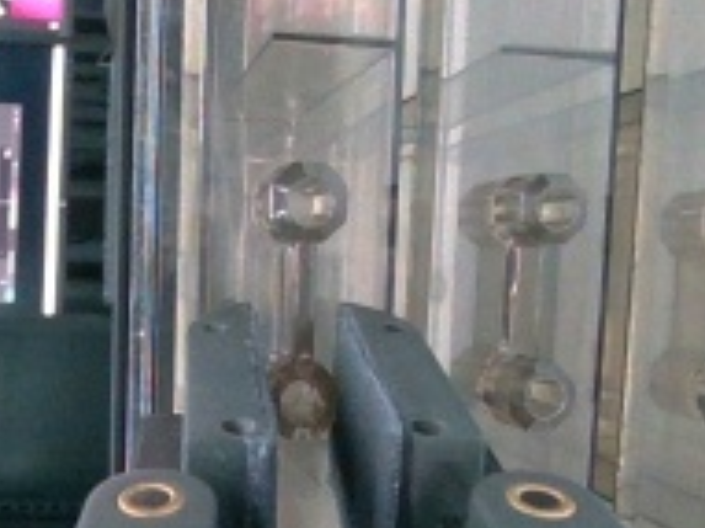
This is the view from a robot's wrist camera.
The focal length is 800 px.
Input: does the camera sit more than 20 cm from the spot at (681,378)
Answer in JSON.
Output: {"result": false}
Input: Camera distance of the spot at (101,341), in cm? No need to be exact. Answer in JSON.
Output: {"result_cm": 123}
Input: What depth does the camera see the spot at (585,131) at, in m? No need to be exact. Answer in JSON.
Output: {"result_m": 0.10}
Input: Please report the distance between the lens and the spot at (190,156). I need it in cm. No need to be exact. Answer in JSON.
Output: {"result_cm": 9}
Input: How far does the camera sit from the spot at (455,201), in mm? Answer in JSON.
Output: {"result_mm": 100}
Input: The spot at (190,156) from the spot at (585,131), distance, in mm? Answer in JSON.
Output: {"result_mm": 48}
